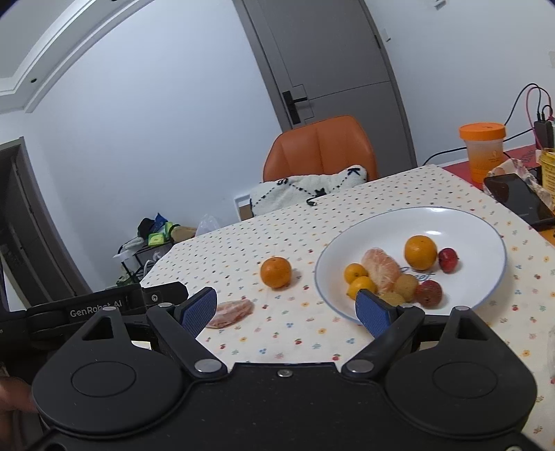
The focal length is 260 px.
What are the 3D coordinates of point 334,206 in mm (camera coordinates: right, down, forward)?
(102, -48, 528)

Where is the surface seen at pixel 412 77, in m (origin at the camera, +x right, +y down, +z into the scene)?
(0.770, -0.921, 1.232)

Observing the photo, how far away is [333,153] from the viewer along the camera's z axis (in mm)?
975

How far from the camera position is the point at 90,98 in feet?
5.008

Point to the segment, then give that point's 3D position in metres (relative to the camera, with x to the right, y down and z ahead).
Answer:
(231, 312), at (-0.064, 0.098, 0.293)

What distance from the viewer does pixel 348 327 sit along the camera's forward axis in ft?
0.766

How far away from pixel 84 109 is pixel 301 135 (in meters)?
1.991

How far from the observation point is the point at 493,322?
0.162 meters

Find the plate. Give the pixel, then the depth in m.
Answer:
(485, 228), 0.220 m

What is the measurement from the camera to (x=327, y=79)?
4.965 feet

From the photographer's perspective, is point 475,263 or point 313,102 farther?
point 313,102

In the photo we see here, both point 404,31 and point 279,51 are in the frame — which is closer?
point 404,31

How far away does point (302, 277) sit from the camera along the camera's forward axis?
13.29 inches

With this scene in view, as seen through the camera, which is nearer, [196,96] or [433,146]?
[433,146]

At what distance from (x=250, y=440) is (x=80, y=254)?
10.020ft

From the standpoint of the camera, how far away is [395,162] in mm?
1724

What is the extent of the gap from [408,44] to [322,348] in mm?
1583

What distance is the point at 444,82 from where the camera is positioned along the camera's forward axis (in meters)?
0.941

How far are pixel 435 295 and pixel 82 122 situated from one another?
2.578 meters
